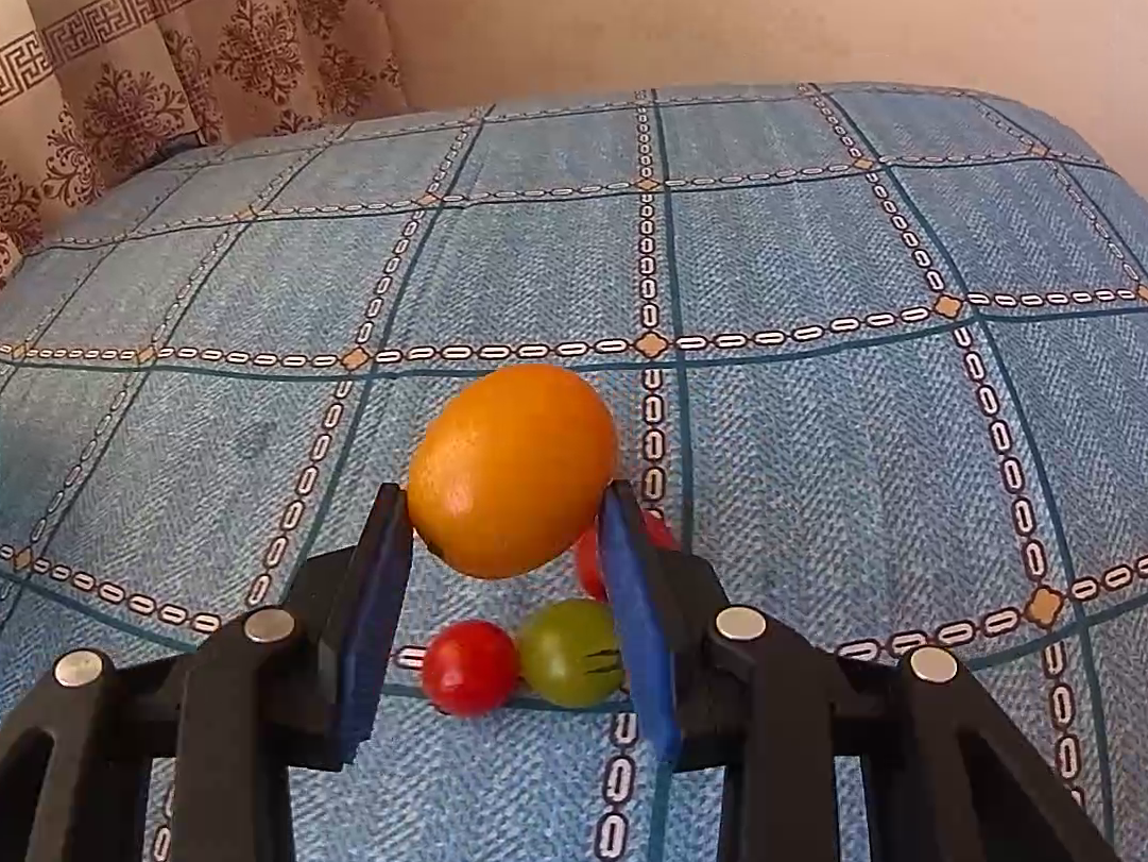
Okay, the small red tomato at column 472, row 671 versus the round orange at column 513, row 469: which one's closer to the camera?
The round orange is closer to the camera.
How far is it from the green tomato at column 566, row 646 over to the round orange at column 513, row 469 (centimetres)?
My estimate is 7.1 cm.
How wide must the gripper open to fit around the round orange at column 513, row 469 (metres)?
About 0.041 m, judging by the image.
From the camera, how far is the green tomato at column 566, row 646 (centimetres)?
Its depth is about 14.9 cm.
